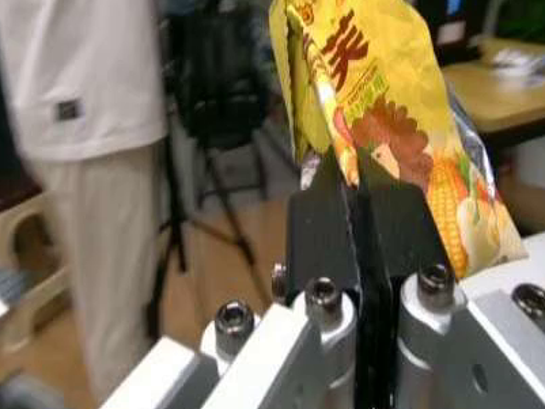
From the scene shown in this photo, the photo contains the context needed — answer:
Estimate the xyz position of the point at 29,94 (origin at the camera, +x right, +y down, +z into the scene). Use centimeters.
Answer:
(-48.3, -16.6, 89.8)

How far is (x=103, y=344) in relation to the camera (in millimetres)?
1008

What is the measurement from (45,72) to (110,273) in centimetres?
33.4

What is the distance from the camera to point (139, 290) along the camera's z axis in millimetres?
1007

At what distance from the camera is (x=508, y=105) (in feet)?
3.856

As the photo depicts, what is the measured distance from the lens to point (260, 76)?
126.55 inches

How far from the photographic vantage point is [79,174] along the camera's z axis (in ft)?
3.014

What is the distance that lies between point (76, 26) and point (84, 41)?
0.082 feet

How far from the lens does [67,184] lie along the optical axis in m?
0.924

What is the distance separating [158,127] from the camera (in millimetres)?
955

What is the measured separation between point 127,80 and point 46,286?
1521mm

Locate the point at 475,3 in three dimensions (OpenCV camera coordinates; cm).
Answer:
(76.4, -56.7, 157.6)

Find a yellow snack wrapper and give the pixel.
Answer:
(378, 101)

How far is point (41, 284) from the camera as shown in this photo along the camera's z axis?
2.132 metres
